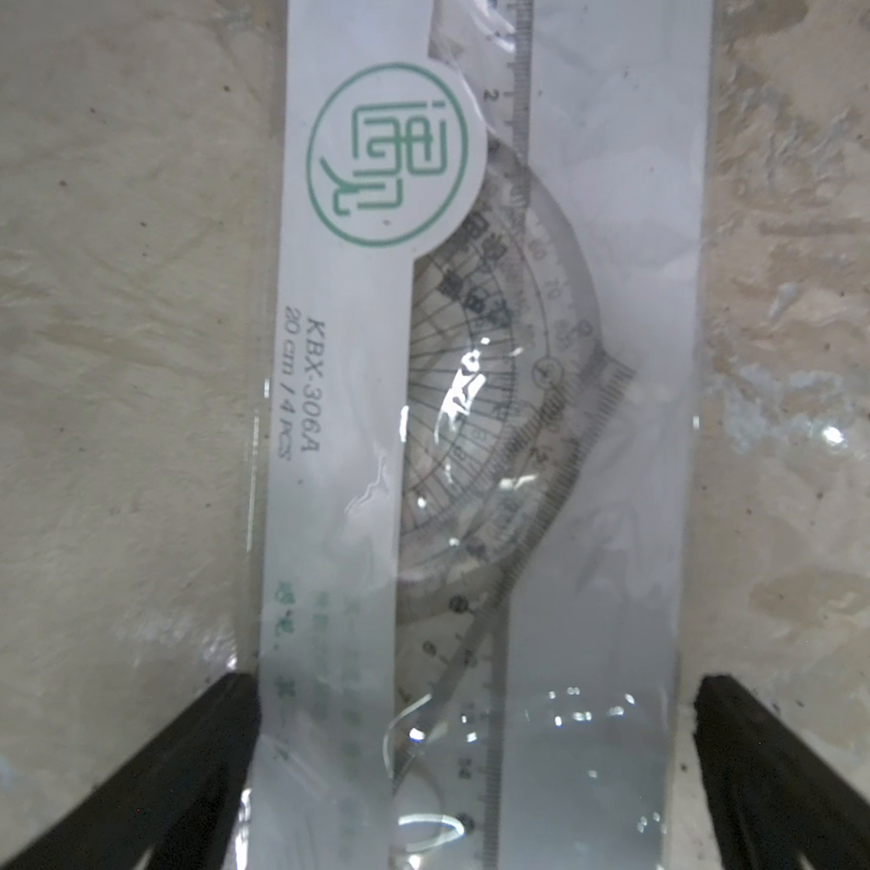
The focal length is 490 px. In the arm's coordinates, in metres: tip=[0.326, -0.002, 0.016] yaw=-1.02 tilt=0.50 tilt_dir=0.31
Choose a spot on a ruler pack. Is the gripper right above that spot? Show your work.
Ruler pack: pixel (483, 385)
Spot straight below the gripper: (491, 700)
Gap right in the image ≈ -0.001 m
Gap up in the image ≈ 0.057 m
Image right, in the arm's axes = (cos(yaw), sin(yaw)) = (cos(-1.02), sin(-1.02)) = (0.523, -0.852)
Image up, in the arm's axes = (-sin(yaw), cos(yaw)) = (0.852, 0.523)
Move = gap right × image right + gap up × image up = -0.001 × (0.523, -0.852) + 0.057 × (0.852, 0.523) = (0.048, 0.031) m
Target = tip + move = (0.326, -0.002) + (0.048, 0.031) = (0.374, 0.029) m
Length of the move = √(0.048² + 0.031²) = 0.057 m
Lined up (within 0.02 m)? 0.057 ≥ 0.02, so no
